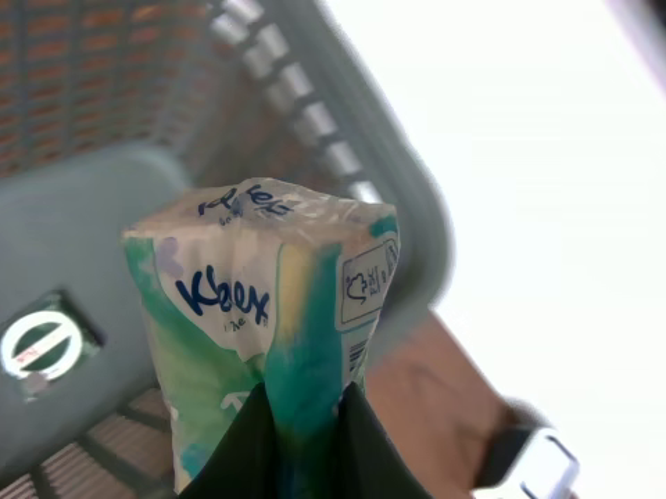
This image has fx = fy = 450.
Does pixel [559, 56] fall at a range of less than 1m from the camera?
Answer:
yep
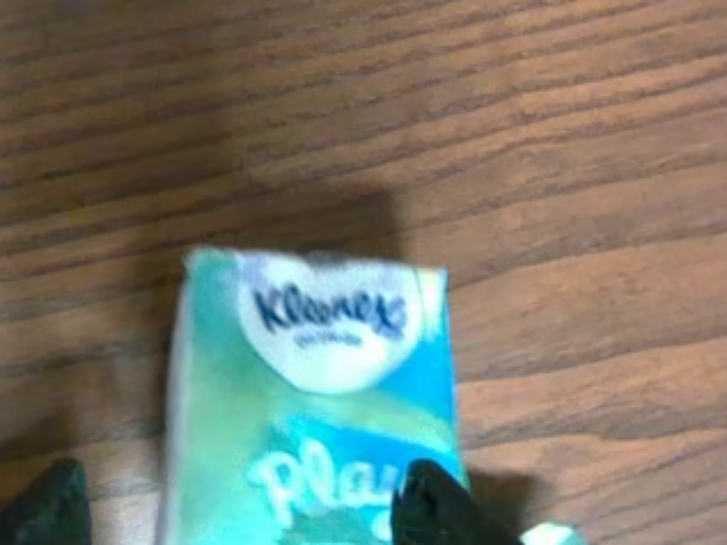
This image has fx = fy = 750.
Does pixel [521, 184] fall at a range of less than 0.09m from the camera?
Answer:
nope
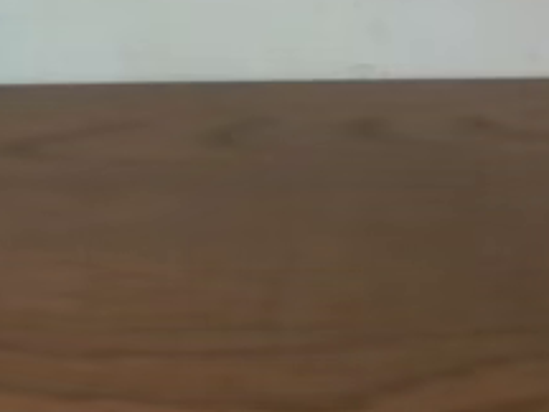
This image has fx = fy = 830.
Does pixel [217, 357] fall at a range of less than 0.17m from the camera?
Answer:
nope
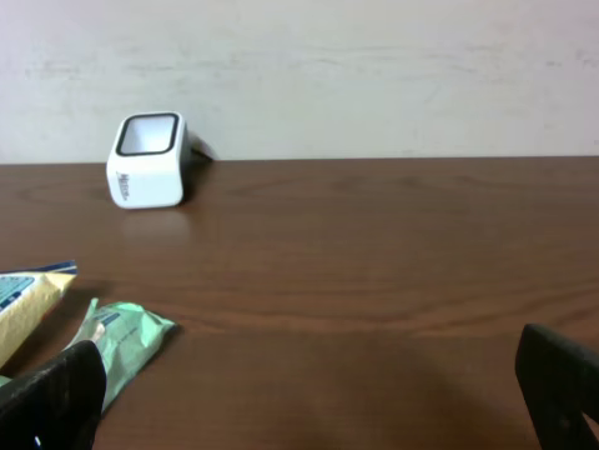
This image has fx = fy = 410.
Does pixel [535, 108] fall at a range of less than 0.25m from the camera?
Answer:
nope
